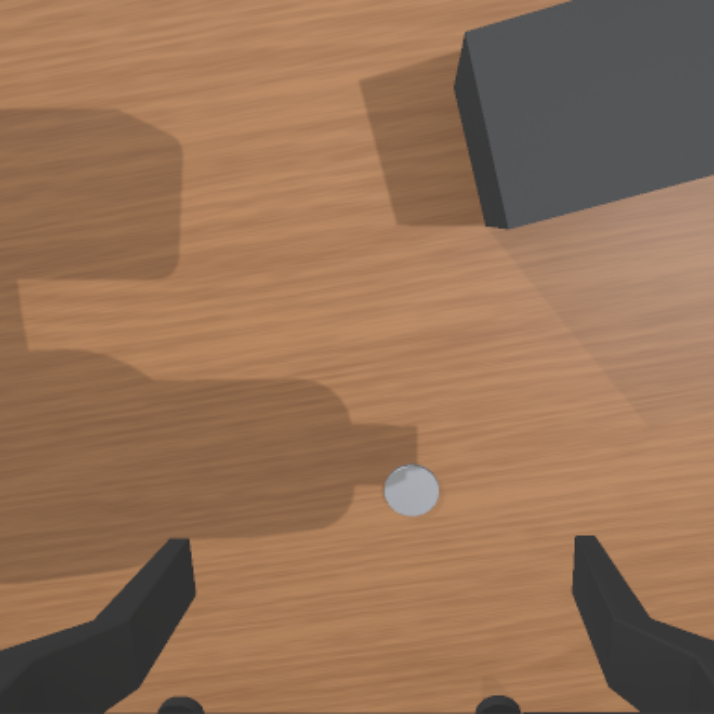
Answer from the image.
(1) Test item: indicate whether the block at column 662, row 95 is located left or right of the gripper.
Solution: Right, no doubt.
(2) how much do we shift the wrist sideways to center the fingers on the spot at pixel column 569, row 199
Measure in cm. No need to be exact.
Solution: About 4 cm right, I think.
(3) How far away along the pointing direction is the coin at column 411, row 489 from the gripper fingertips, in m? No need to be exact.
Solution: Estimated 0.07 m.
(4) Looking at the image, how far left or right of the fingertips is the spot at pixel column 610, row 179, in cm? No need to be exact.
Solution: 5 cm right, more or less.
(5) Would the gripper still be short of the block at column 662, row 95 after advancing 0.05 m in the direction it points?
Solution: no
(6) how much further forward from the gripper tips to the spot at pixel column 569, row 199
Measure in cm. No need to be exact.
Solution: 2 cm more.
